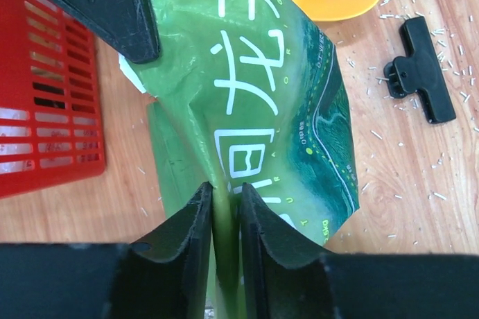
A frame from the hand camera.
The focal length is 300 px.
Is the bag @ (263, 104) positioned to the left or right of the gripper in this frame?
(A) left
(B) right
B
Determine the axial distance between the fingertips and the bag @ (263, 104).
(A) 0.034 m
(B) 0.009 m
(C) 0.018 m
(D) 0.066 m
A
